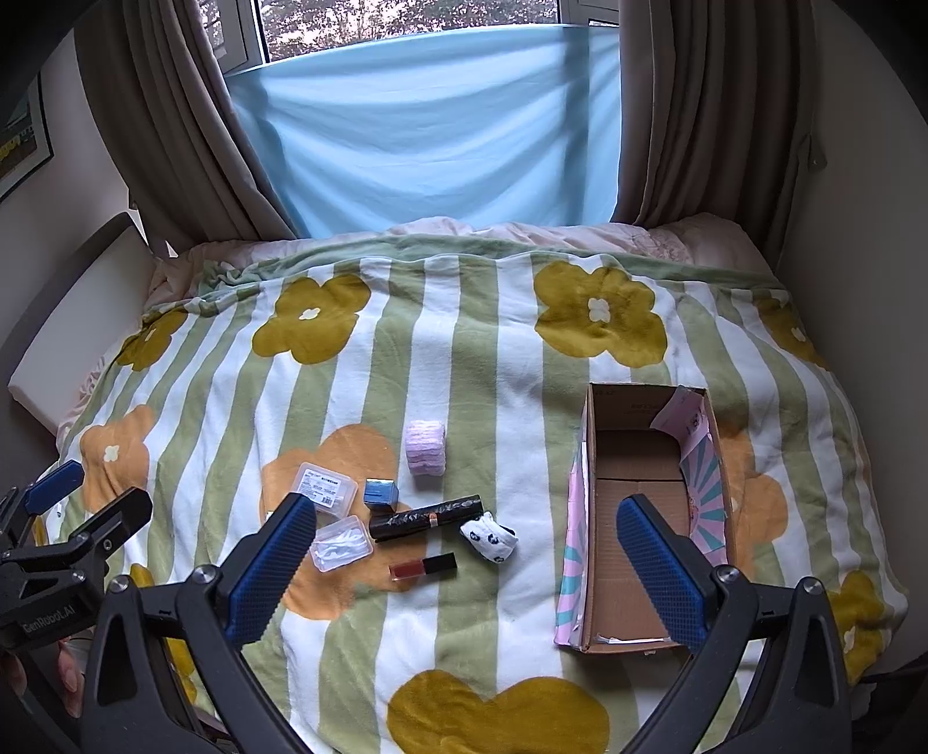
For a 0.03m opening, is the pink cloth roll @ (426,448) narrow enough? No.
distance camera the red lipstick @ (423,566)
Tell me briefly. Roughly 0.393m from the viewpoint.
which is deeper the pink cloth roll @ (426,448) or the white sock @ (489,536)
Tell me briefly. The pink cloth roll, it's more distant.
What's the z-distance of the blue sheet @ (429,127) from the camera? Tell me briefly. It's roughly 0.786m from the lens.
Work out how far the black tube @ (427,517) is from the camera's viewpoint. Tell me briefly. It's 0.419m away.
